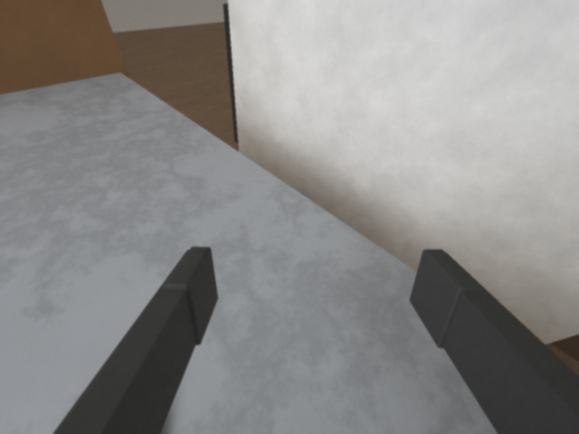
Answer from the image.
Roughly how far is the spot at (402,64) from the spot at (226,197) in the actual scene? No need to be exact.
About 35 centimetres
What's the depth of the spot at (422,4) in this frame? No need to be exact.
About 33 centimetres
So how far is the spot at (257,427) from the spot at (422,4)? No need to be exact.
About 49 centimetres
